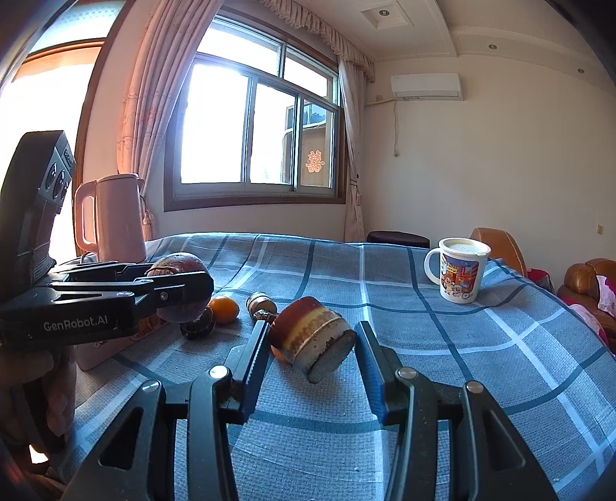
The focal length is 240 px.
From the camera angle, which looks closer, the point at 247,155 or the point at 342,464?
the point at 342,464

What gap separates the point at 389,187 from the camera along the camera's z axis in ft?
7.980

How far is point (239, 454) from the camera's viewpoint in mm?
115

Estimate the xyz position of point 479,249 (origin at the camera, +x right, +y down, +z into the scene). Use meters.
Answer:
(0.296, -0.028, 0.337)

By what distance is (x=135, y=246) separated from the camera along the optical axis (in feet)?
1.474

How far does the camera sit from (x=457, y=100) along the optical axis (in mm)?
1661

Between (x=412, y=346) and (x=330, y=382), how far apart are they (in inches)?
4.40

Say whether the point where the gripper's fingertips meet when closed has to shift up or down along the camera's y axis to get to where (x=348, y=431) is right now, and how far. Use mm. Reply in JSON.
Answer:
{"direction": "down", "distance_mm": 84}

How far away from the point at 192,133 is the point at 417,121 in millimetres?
2204

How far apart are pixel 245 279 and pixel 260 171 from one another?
59.55 inches

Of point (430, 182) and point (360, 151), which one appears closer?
point (430, 182)

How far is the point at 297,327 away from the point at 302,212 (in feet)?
6.462

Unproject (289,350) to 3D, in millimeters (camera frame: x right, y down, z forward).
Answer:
(-10, 38, 101)

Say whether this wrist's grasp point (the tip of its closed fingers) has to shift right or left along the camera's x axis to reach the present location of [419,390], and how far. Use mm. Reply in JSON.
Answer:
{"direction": "right", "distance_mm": 35}

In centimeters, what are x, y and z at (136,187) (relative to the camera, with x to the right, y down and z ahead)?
(-41.8, -18.7, 43.3)

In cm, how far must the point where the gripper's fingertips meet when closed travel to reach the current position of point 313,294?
25.1

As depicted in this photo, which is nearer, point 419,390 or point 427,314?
point 419,390

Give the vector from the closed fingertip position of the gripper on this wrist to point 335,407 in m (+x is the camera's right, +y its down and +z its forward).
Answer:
(0.019, 0.077, 0.034)

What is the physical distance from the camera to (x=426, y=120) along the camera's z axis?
195.8cm

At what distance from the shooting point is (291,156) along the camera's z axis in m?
1.886

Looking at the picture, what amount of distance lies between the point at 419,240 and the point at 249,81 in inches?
75.77

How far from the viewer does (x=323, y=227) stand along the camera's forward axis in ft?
7.481

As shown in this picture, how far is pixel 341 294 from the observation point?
38.7 cm

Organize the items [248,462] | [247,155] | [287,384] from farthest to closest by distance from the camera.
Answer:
[247,155] > [287,384] > [248,462]

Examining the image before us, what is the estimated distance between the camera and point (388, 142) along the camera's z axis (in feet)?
7.541

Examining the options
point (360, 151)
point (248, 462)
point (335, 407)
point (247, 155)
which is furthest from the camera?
point (360, 151)

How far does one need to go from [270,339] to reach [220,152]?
1617 mm
